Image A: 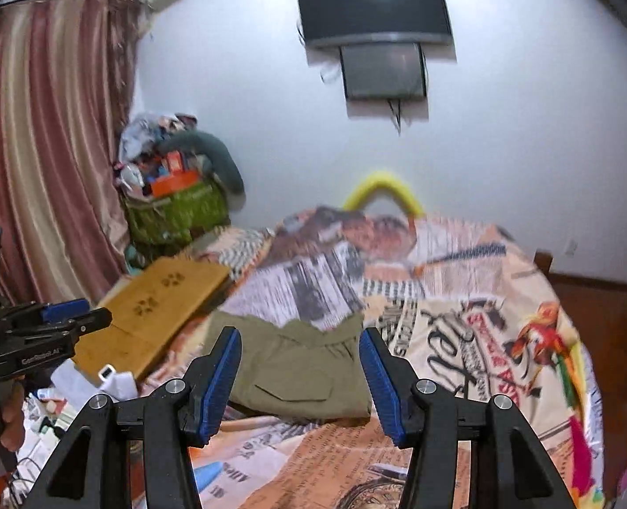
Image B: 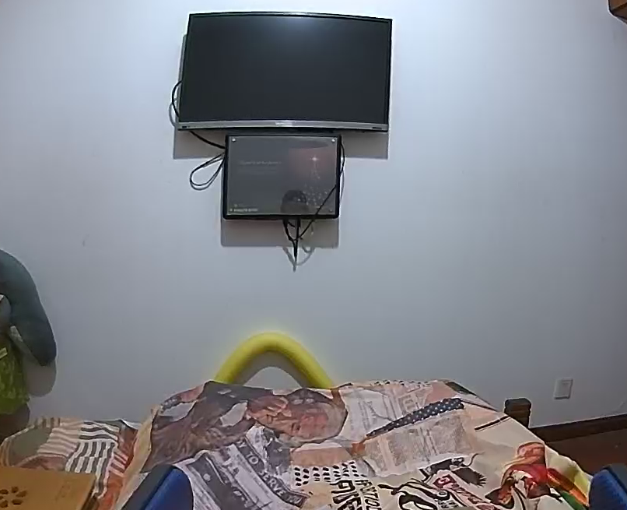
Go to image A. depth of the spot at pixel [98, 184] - 130.4 centimeters
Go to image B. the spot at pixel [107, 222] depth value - 162.2 centimeters
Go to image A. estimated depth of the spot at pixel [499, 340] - 39.5 centimeters
